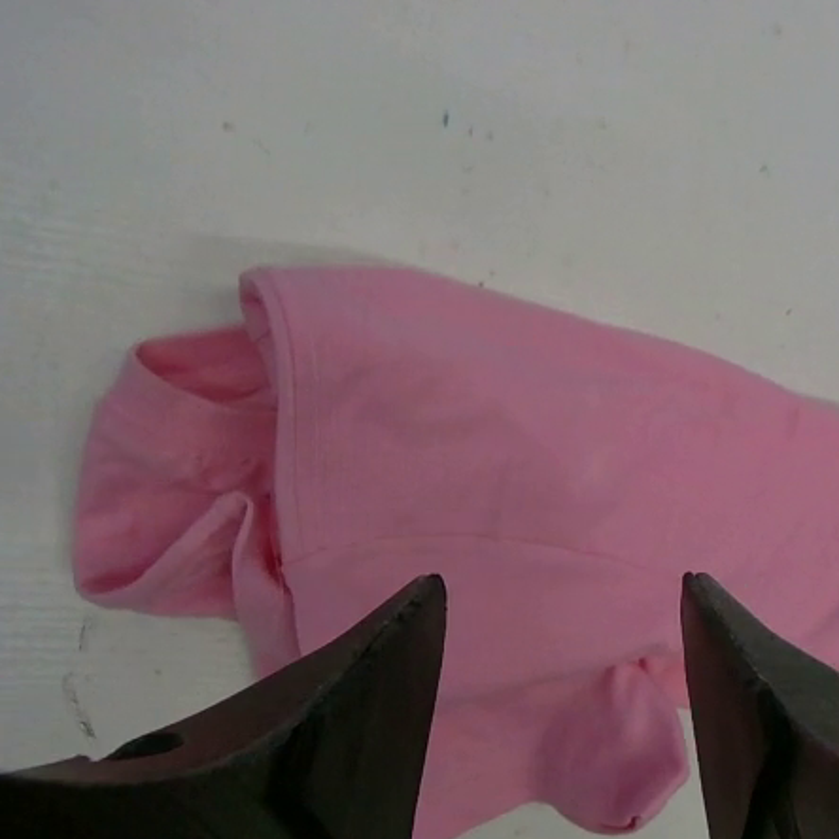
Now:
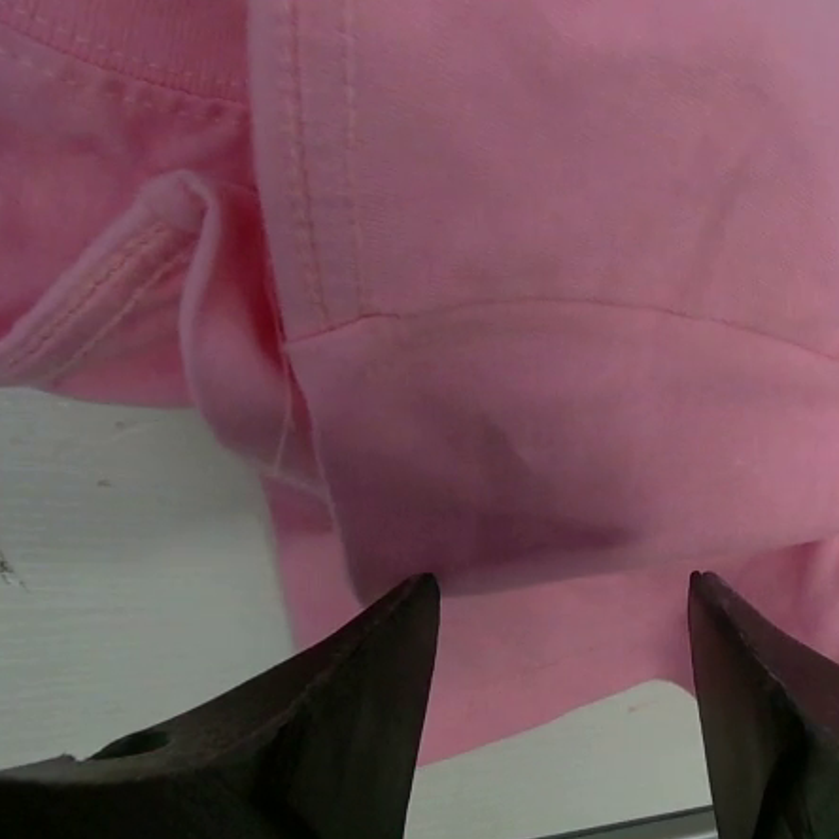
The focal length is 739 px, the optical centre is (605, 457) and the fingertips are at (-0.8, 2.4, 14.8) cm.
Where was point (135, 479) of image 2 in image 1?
[176, 668]
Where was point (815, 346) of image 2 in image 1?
[574, 547]
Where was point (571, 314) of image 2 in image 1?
[428, 541]
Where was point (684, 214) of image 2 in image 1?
[481, 486]
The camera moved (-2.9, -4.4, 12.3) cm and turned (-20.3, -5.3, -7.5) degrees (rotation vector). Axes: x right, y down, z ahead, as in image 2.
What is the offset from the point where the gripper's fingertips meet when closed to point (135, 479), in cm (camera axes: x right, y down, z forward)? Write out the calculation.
Same point in image 1: (176, 668)
Lens distortion: small
Without the rotation = (176, 668) rotated by (20.3, 5.3, 7.5) degrees = (266, 349)
Shift in x = 266 - 135 = 131 px
Pixels from centre = 266 - 605 = -339 px
Depth = (focal length * move right - pixels from centre * move ahead) / shift = (739 * (-2.9) - (-339) * 12.3) / 131 = (-2143.1 - (-4169.7)) / 131 = 2026.6 / 131 = 15.5 cm
Right of the camera = (x - centre x) * depth / focal length = (135 - 605) * 15.5 / 739 = -9.9 cm
Down from the camera = (y - centre y) * depth / focal length = (479 - 457) * 15.5 / 739 = 0.5 cm
From the fingertips = (right, down, depth) - fingertips = (-9.9, 0.5, 15.5) - (-0.8, 2.4, 14.8) = (-9.1, -1.9, 0.7) cm
Would closing now pinch that exact spot? no
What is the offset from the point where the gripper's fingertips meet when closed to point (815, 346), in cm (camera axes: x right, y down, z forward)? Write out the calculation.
Same point in image 1: (574, 547)
Lens distortion: small
Without the rotation = (574, 547) rotated by (20.3, 5.3, 7.5) degrees = (649, 282)
Shift in x = 649 - 815 = -166 px
Pixels from centre = 649 - 605 = 44 px
Depth = (focal length * move right - pixels from centre * move ahead) / shift = (739 * (-2.9) - 44 * 12.3) / (-166) = (-2143.1 - 541.2) / (-166) = -2684.3 / (-166) = 16.2 cm
Right of the camera = (x - centre x) * depth / focal length = (815 - 605) * 16.2 / 739 = 4.6 cm
Down from the camera = (y - centre y) * depth / focal length = (346 - 457) * 16.2 / 739 = -2.4 cm
From the fingertips = (right, down, depth) - fingertips = (4.6, -2.4, 16.2) - (-0.8, 2.4, 14.8) = (5.4, -4.8, 1.4) cm
Would closing now pinch that exact spot? no
